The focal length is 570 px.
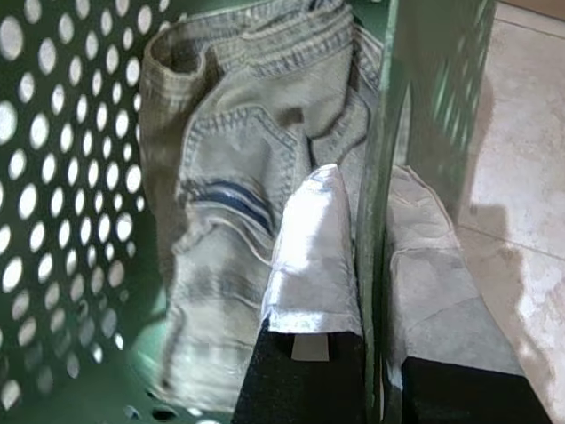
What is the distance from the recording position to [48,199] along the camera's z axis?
0.920ft

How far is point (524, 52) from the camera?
0.663 metres

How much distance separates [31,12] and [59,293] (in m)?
0.139

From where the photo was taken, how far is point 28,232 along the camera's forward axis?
269 millimetres

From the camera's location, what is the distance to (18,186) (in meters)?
0.259

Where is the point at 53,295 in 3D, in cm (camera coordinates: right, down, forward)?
(-11.7, 4.3, 29.3)

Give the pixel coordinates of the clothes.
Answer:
(238, 121)

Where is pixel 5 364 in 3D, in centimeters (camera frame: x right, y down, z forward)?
(-12.7, 7.0, 26.4)

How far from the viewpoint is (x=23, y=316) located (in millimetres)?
272

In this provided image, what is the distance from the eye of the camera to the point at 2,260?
255 millimetres

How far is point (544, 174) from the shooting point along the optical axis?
0.635 metres

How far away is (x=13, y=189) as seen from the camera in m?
0.256
